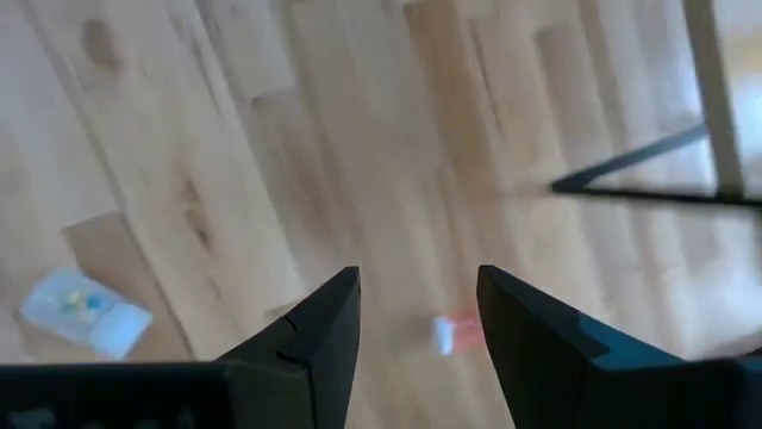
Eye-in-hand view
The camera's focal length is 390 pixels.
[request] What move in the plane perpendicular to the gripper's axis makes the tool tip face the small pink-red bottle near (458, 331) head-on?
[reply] Right by 0.045 m / down by 0.139 m
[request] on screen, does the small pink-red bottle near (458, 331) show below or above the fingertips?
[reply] Below
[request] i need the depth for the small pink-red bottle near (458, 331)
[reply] 0.306 m
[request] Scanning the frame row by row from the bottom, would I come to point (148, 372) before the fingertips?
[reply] Yes
